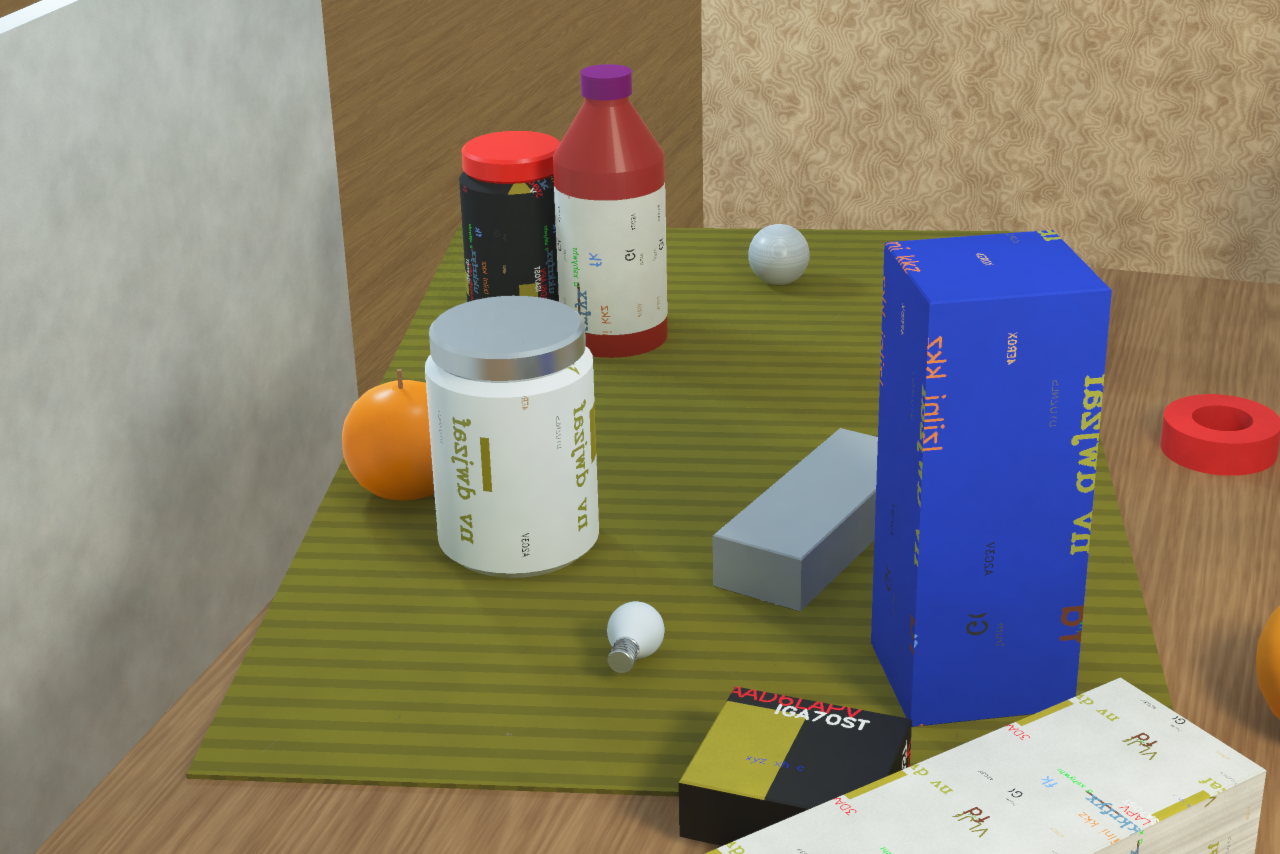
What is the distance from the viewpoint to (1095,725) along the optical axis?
71.2 cm

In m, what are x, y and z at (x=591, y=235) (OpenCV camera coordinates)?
(-0.029, -0.113, 1.159)

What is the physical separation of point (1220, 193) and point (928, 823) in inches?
38.32

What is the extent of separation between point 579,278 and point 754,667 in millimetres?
364

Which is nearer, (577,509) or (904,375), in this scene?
(904,375)

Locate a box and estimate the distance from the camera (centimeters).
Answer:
(985,472), 78.7 centimeters

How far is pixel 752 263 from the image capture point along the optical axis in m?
1.28

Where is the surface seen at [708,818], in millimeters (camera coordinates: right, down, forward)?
(27, 152, 763)

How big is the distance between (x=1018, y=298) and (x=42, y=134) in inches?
24.10

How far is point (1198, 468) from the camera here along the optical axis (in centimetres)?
104.5

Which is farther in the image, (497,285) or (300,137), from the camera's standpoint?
(300,137)

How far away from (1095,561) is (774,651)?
17.8 centimetres

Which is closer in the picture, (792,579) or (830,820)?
(830,820)

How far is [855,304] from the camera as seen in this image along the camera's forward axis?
1.26 metres

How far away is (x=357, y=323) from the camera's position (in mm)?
3293

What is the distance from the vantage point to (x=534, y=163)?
3.886ft

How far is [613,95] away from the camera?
1.14 m

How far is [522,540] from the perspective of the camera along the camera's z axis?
0.94 metres
